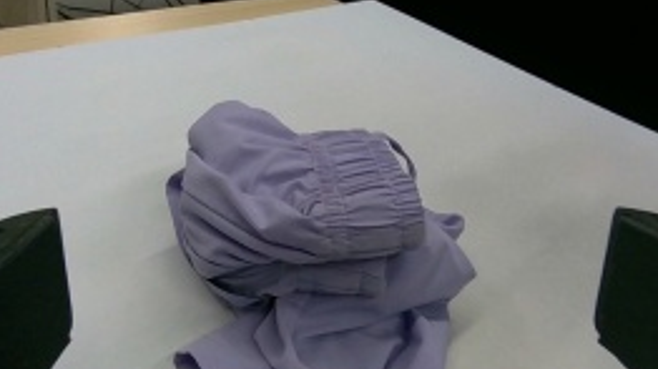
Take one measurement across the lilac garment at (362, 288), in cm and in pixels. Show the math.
True size ≈ 11.4 cm
Endpoints: (214, 295), (465, 284)
Apparent size = √((465 - 214)² + (295 - 284)²) = 251 px
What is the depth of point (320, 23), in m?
0.590
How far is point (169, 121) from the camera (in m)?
0.382
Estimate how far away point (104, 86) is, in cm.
40.5
